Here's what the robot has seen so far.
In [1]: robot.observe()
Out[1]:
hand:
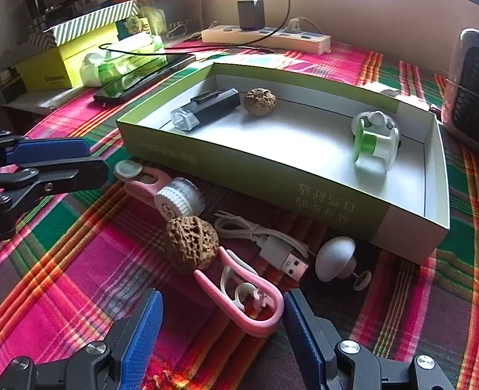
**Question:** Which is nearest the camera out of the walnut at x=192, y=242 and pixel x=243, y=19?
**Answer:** the walnut at x=192, y=242

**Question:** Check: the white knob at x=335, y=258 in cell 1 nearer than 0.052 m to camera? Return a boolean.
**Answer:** false

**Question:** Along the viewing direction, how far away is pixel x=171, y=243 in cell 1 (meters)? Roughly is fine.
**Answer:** approximately 0.13 m

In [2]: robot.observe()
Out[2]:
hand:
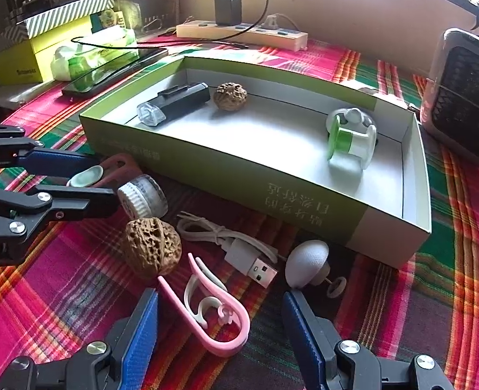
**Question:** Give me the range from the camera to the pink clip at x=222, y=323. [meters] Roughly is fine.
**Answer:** approximately 0.11 m

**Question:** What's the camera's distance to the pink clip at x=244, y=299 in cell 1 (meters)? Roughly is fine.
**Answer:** approximately 0.12 m

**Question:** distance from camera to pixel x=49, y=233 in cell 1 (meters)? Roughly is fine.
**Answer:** approximately 0.17 m

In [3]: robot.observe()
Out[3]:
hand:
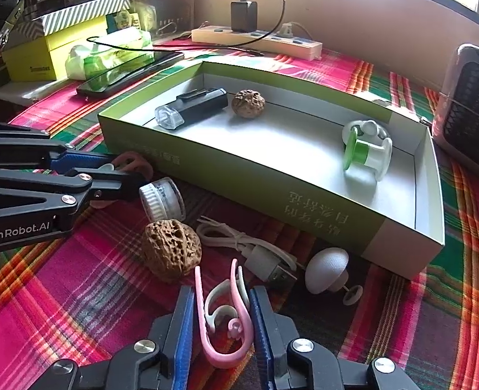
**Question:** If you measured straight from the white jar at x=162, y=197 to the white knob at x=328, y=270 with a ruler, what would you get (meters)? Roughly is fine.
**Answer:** approximately 0.09 m

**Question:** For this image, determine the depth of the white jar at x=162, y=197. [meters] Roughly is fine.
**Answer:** approximately 0.14 m

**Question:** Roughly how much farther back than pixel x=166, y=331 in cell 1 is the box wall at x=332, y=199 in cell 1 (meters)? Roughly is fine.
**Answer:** approximately 0.02 m

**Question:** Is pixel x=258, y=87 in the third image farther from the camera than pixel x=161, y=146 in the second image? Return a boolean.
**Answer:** true

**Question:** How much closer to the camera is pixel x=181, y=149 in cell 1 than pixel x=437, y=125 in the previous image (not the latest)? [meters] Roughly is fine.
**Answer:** 0.05 m

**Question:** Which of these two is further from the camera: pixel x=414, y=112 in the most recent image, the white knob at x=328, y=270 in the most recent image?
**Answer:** pixel x=414, y=112 in the most recent image

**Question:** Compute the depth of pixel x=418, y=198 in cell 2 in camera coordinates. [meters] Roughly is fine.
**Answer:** approximately 0.14 m

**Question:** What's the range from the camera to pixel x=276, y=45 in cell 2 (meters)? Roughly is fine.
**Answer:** approximately 0.41 m

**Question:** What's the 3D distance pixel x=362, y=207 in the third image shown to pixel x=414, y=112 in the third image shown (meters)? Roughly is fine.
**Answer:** approximately 0.29 m

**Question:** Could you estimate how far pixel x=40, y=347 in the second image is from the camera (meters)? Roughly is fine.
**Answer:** approximately 0.09 m

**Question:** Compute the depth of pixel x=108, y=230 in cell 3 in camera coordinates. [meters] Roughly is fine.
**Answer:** approximately 0.15 m

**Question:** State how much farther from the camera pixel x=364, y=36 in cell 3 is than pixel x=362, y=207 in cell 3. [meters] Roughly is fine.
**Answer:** approximately 0.34 m

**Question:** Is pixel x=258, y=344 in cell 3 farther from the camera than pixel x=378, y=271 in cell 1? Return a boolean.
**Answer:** false

